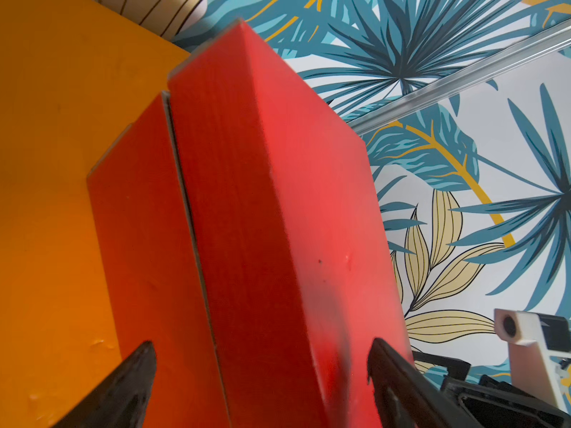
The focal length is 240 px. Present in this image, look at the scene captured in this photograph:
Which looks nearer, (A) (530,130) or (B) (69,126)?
(B) (69,126)

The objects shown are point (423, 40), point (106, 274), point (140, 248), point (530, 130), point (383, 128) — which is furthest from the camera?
point (383, 128)

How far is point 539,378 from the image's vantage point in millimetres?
259

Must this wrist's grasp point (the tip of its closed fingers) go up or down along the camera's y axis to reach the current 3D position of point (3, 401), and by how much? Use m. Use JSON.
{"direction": "down", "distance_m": 0.040}

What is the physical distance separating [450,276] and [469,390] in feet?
1.325

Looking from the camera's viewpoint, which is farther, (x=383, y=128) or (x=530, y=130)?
(x=383, y=128)

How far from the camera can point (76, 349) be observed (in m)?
0.136

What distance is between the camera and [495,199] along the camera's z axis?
1.738 feet

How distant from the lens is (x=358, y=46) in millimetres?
376

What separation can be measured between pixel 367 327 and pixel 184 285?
0.096m

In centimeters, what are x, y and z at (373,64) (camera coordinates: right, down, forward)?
(15.1, -24.4, 43.4)

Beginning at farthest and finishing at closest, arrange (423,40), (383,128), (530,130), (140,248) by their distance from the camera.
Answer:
(383,128)
(530,130)
(423,40)
(140,248)

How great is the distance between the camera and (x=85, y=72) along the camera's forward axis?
6.52 inches

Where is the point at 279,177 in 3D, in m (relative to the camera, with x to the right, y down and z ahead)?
(-0.002, -0.012, 0.083)

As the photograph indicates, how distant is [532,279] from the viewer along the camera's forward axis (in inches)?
19.93

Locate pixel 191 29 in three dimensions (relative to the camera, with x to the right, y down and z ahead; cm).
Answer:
(-10.7, -19.7, 26.2)

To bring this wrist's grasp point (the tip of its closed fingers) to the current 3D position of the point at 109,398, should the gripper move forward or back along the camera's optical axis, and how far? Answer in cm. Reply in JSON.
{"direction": "back", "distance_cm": 3.3}

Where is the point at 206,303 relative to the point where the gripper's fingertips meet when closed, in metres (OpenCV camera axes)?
(-0.024, -0.015, 0.003)

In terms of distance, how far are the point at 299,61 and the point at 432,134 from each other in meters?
0.381

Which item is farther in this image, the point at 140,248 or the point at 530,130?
the point at 530,130

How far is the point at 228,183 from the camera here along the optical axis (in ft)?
0.287

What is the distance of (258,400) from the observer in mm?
88

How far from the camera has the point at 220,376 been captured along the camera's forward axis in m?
0.097

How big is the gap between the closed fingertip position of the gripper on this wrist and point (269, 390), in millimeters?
13

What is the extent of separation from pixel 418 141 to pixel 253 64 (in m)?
0.620

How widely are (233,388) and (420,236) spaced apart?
24.23 inches

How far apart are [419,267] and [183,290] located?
631 mm
